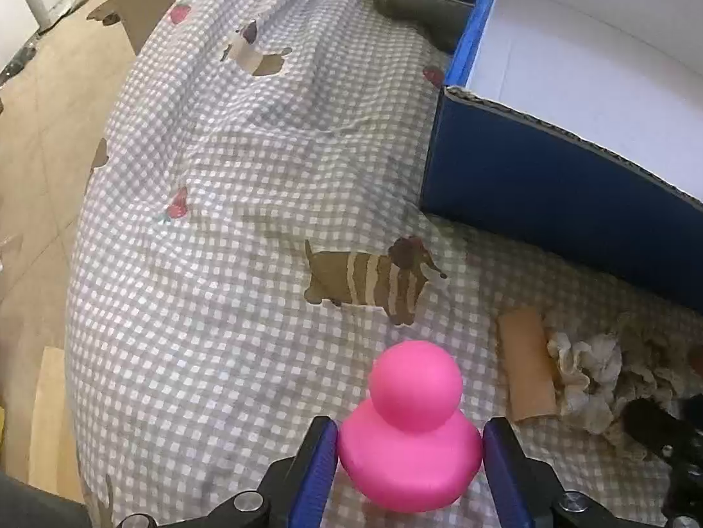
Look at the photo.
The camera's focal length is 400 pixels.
Measured from the camera, the farther of the checked bedspread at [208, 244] and the pink duck is the checked bedspread.
The direct distance between the checked bedspread and the pink duck at [407, 450] works out to 5.8 inches.
From the image, the width of the pink duck is estimated at 1.5 inches.
Measured from the camera, the blue box is 5.2 inches away.
